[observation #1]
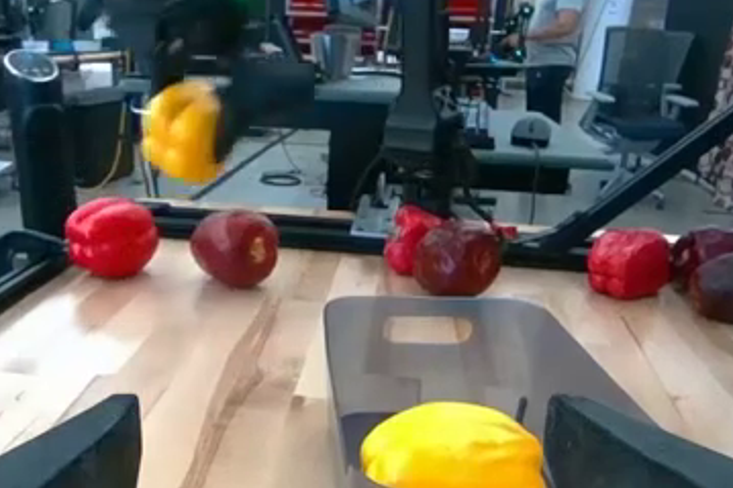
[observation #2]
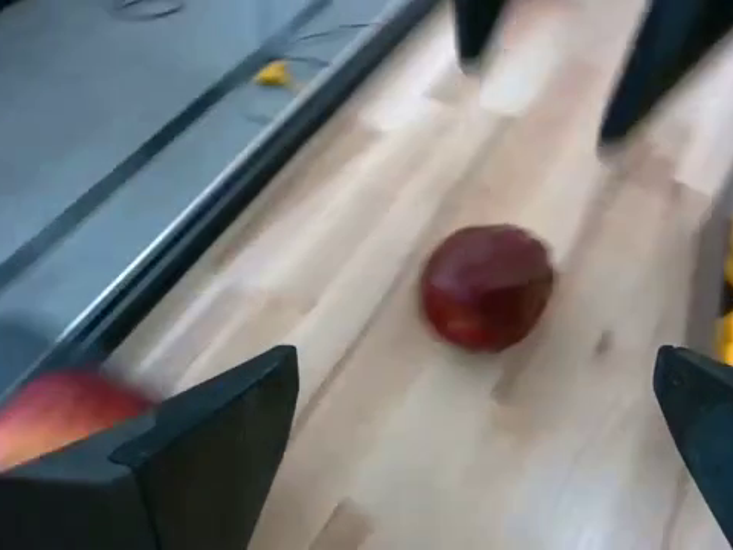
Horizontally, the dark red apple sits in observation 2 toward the right.
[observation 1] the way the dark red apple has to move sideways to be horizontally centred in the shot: right.
